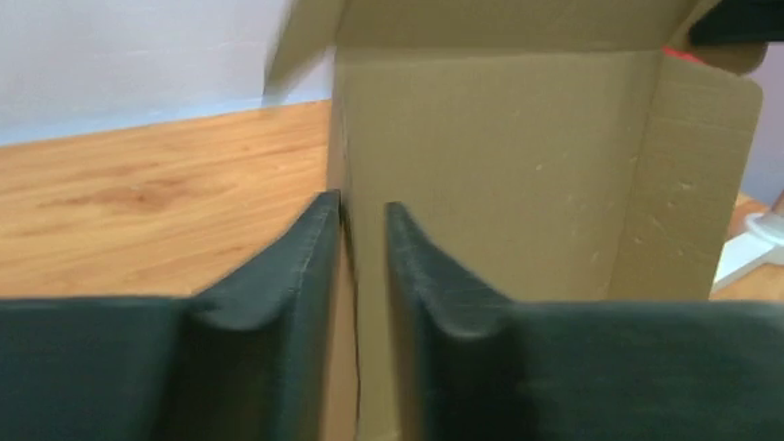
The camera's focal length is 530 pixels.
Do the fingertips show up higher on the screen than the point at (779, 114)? No.
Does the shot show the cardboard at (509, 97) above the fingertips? Yes.
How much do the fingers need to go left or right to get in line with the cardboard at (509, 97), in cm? Just about 6.6 centimetres right.
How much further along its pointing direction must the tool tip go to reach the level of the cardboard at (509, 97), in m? 0.088 metres more.
